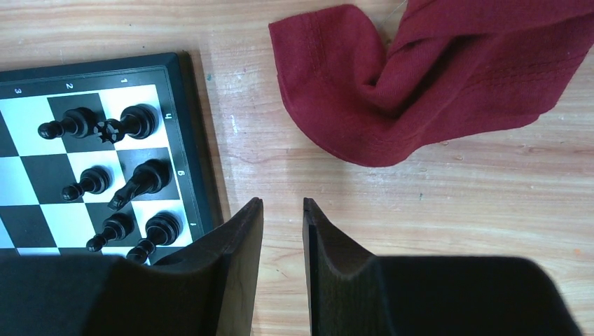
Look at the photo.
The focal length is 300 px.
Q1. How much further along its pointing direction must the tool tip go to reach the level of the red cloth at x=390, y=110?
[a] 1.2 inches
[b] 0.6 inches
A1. b

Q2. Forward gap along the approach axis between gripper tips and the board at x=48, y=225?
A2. 0.5 inches

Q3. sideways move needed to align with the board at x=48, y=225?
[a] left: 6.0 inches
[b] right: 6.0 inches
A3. a

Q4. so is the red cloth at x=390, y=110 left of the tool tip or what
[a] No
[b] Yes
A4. a

